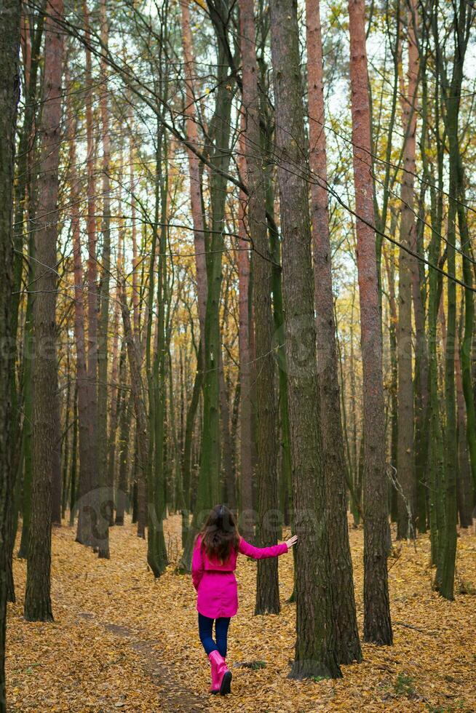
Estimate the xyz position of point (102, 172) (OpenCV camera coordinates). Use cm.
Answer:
(-142, -194, 671)

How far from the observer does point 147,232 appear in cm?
1648

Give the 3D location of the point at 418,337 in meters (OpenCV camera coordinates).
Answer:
(3.95, -0.42, 13.95)

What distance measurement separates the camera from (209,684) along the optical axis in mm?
5711

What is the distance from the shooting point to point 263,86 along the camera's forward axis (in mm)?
9375

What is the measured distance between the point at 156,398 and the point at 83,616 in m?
4.10

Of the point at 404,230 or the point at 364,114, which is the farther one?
the point at 404,230

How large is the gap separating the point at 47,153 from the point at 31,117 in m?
1.21

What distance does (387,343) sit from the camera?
1307 inches

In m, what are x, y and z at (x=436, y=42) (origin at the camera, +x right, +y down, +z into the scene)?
(2.03, -3.22, 6.55)

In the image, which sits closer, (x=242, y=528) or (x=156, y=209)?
(x=156, y=209)

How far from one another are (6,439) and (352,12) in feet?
21.9

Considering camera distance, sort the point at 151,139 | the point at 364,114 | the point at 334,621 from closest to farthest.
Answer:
the point at 334,621 < the point at 364,114 < the point at 151,139

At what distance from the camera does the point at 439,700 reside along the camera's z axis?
501 cm

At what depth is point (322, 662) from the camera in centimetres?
530

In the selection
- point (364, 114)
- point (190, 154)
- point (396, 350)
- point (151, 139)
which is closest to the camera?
point (364, 114)

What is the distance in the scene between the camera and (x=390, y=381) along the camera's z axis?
63.2 ft

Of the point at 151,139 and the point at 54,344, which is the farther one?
the point at 151,139

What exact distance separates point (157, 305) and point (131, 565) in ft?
19.2

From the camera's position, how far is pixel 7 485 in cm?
322

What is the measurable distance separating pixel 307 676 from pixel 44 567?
3932 millimetres

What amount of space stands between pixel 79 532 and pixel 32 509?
958 centimetres

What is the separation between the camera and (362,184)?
6980mm
